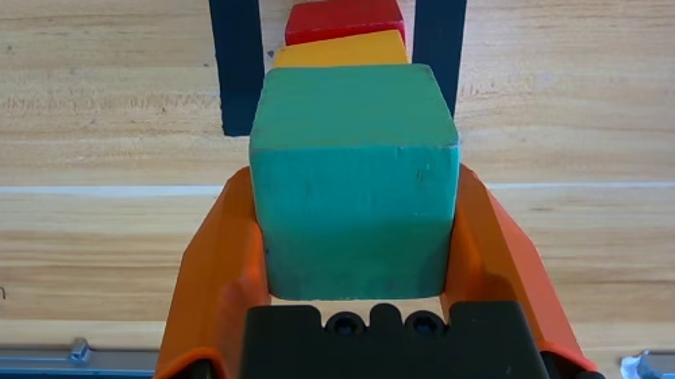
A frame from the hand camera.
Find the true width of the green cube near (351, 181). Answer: Around 4.1cm.
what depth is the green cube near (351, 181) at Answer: Around 10.6cm.
